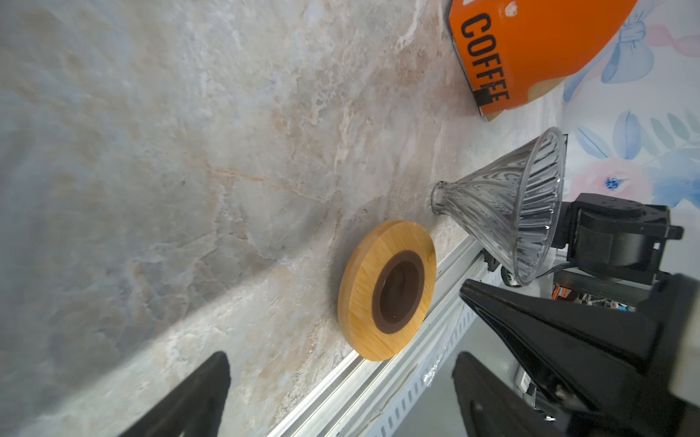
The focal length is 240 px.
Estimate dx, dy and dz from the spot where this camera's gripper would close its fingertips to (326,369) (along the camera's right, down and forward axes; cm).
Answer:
(-1.3, 5.1, 8.9)

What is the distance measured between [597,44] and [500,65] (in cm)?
6.1

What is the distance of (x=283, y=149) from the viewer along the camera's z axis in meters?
0.137

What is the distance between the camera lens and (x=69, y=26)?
8.3 cm

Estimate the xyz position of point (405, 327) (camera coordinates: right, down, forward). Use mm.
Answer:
(48, 77, 195)

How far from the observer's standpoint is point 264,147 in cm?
13.0

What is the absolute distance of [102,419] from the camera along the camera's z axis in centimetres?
10.5

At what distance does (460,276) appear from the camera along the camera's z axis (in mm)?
305

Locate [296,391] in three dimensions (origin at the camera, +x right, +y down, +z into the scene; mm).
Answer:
(-33, 108, 168)

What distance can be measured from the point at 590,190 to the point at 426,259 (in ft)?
1.960

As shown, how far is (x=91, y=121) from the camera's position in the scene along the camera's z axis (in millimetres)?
90

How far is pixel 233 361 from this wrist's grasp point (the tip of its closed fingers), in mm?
78

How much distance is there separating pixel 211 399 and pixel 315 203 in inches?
4.05

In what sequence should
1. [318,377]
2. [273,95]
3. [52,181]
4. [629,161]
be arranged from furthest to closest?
[629,161]
[318,377]
[273,95]
[52,181]

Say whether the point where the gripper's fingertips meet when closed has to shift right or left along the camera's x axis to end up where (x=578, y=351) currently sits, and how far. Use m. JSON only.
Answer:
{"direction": "right", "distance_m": 0.108}

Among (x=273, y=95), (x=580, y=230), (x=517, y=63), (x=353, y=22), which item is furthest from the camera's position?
(x=580, y=230)

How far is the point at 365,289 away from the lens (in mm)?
158

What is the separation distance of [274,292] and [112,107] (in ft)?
0.351

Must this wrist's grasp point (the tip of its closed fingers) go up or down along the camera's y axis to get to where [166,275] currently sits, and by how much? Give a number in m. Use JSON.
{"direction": "up", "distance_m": 0.029}

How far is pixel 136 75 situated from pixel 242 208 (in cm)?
6.3

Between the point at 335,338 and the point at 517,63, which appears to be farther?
the point at 517,63

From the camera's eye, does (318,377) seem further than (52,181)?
Yes

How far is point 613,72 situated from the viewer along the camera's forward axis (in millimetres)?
453

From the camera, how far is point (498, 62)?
21.8 cm

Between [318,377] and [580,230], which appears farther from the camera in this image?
[580,230]

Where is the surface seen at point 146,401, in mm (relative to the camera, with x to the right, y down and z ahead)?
(-92, 78, 114)

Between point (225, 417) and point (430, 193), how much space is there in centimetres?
22.1
